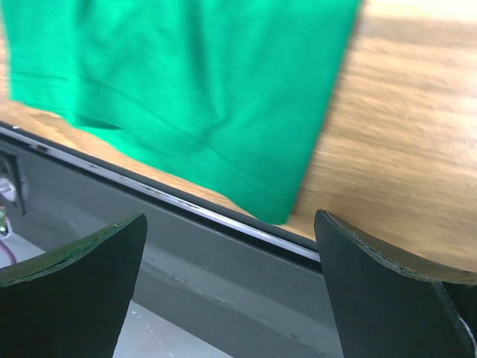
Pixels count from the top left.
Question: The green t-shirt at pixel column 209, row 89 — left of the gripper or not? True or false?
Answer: True

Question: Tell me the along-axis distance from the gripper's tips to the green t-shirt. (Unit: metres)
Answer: 0.060

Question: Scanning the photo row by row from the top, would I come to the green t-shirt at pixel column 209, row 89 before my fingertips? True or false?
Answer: True

